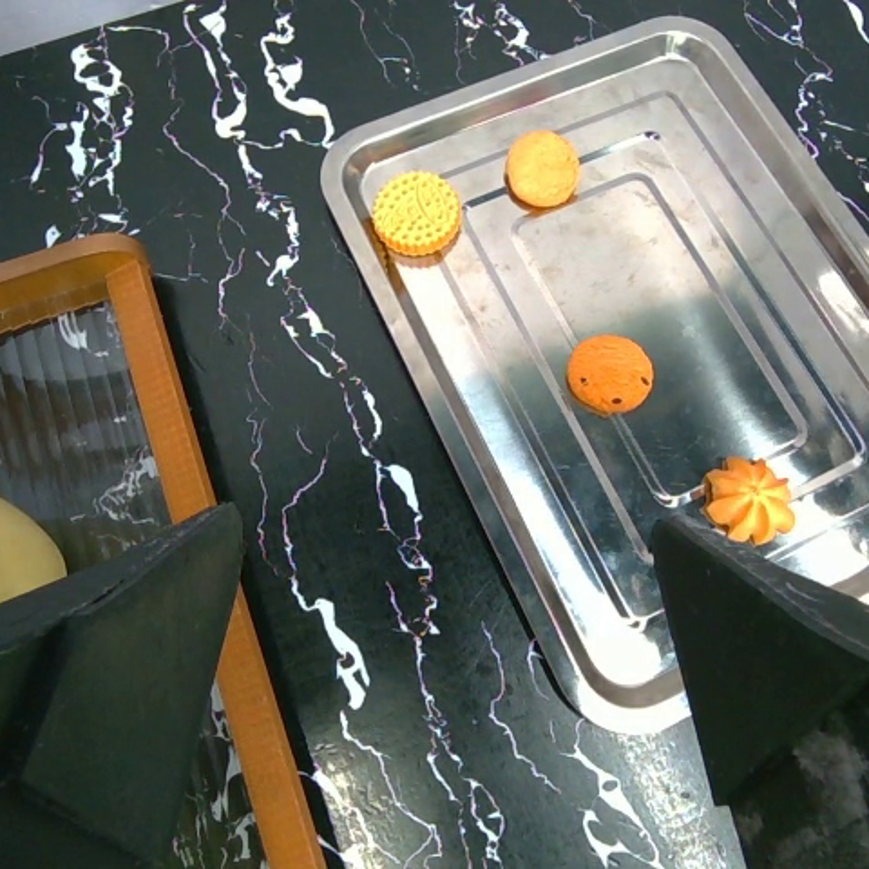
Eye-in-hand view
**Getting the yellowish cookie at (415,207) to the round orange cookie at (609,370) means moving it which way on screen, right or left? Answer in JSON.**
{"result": "right"}

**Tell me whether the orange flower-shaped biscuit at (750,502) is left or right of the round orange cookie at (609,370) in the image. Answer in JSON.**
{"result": "right"}

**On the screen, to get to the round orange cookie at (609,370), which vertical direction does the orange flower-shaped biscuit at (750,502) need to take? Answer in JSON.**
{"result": "up"}

